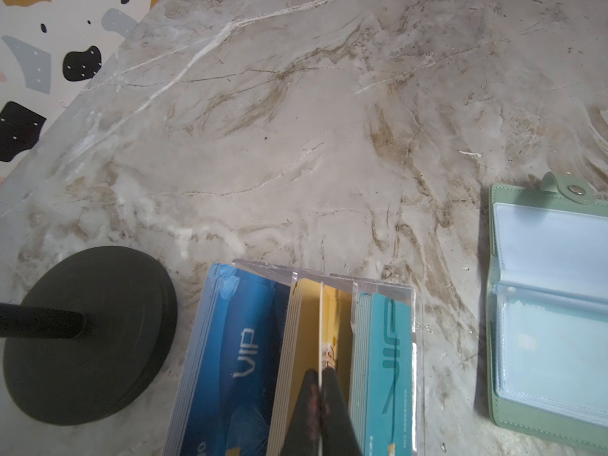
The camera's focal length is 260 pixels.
Question: Say how far the point at [208, 57] is from the point at [29, 215]. Measure in centimeters.
Answer: 21.8

Question: Judging by depth only, is the point at [94, 315] nearer to the viewer than the point at [333, 310]?
Answer: No.

Question: Estimate the distance from the camera to the point at [407, 214]. Measure in centimeters.
Answer: 20.1

Question: Camera-wise, the point at [208, 57] or the point at [395, 156], which is closer?
Answer: point at [395, 156]

